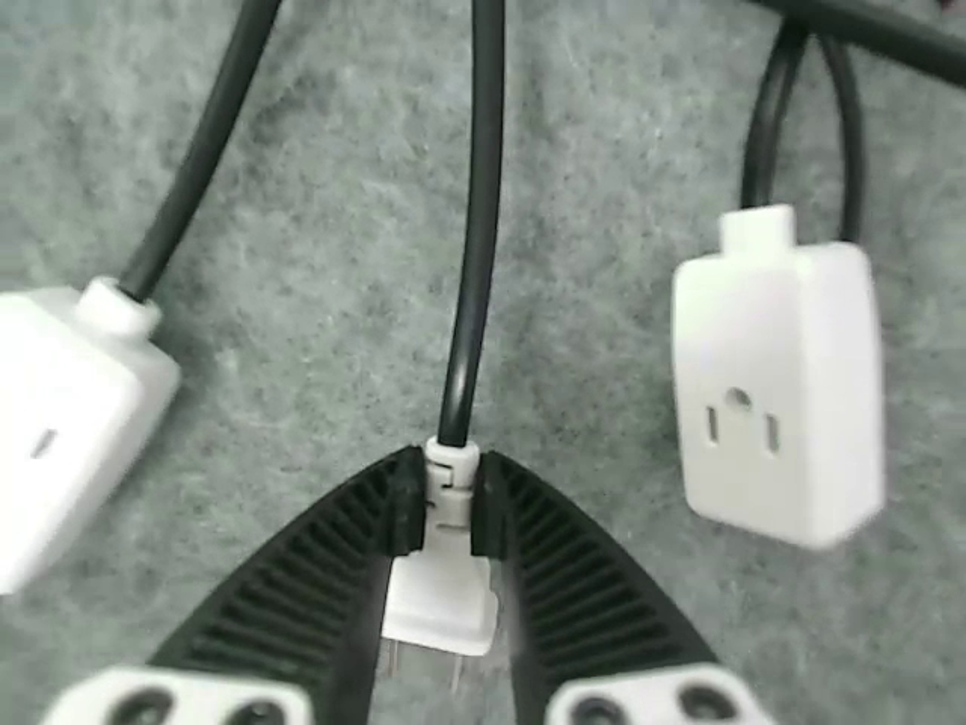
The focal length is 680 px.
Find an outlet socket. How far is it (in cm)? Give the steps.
Location: (778, 396)
Opposite edges: (771, 206), (784, 540)
Size in pixels = √((784 - 771)² + (540 - 206)²) = 334 px
Real size ≈ 6.0 cm
Depth = focal length · real size / size in pixels = 680 · 6.0 / 334 = 12.2 cm
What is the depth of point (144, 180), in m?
0.131
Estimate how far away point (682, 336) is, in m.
0.131
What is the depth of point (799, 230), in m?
0.139
